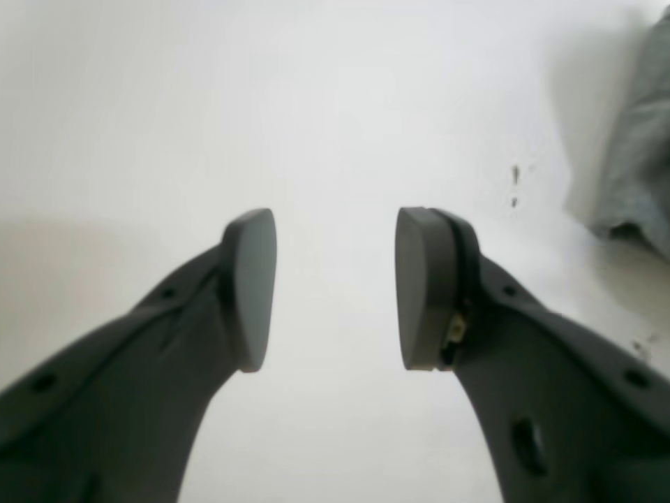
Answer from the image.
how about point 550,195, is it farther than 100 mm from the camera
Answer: yep
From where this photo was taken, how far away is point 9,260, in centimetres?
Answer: ~17.3 cm
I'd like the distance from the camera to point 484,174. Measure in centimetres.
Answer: ~20.7 cm
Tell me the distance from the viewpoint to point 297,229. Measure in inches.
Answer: ~7.5 in
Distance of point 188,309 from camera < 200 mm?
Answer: yep
